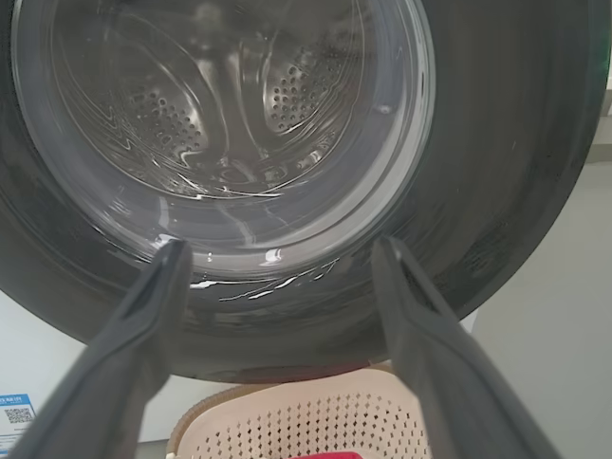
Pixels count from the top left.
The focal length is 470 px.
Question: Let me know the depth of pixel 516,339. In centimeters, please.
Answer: Pixel 516,339 sits about 84.1 cm away.

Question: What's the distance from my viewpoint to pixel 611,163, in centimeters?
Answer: It's roughly 153.4 cm from the lens.

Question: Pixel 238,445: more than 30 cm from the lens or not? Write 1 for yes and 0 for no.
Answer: 1

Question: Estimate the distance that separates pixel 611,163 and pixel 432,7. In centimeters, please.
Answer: It comes to 149.8 cm.

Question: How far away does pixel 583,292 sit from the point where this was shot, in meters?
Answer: Around 0.987 m.

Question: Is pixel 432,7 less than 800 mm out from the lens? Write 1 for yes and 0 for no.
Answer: 1

